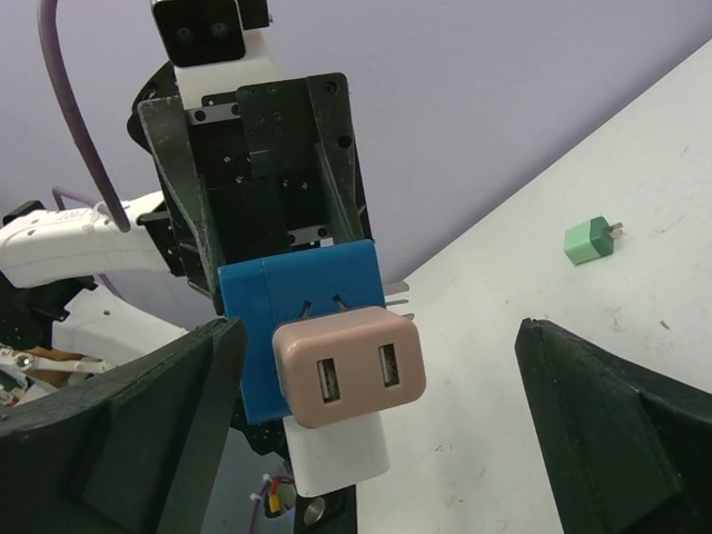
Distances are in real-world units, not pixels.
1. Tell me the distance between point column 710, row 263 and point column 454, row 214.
About 0.423 m
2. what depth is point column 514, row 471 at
About 0.398 m
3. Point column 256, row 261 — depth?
About 0.176 m
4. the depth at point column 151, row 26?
About 0.643 m
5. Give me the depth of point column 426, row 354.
About 0.607 m
